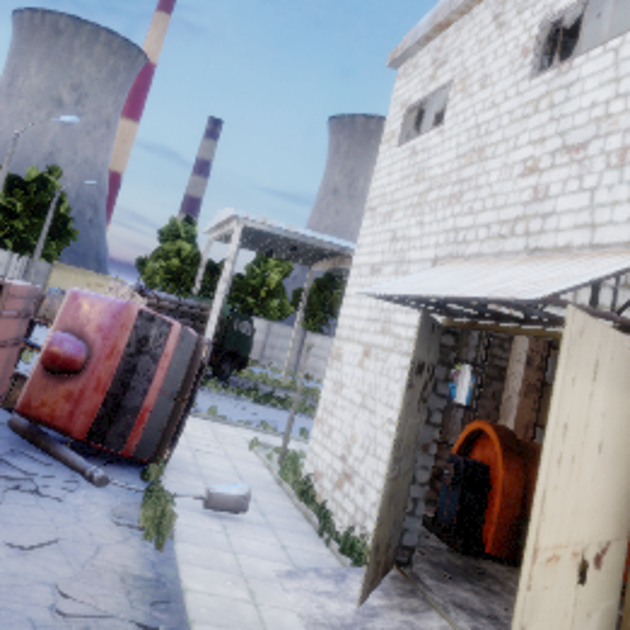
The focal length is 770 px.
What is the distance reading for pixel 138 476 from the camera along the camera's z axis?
16.5 meters

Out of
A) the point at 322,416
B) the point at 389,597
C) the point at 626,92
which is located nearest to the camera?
the point at 626,92

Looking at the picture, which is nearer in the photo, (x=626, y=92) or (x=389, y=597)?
(x=626, y=92)

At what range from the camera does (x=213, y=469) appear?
19.3 metres

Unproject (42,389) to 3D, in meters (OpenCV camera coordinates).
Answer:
(-5.56, 1.35, 16.27)

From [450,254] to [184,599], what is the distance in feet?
22.9

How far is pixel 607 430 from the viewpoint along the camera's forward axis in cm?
721

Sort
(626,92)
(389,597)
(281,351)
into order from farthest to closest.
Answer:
1. (281,351)
2. (389,597)
3. (626,92)

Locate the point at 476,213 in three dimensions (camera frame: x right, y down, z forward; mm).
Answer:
(2771, -1830, 13255)

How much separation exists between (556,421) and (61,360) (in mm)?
12021

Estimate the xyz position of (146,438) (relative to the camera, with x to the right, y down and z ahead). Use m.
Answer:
(-3.54, 2.36, 16.95)

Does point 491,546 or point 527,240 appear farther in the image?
point 491,546

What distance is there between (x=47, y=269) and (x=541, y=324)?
55.3m

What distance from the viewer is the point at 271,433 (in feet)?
90.8

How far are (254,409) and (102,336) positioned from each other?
1799 cm

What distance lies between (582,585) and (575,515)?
2.13 ft

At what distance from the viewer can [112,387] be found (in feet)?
58.3

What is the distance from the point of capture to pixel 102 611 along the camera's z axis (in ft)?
31.5

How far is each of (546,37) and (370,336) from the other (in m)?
7.49

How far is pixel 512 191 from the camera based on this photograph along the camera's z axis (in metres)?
12.1

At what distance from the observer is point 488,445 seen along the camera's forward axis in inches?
675

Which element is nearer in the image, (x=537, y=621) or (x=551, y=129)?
(x=537, y=621)

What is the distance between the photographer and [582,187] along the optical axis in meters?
10.2
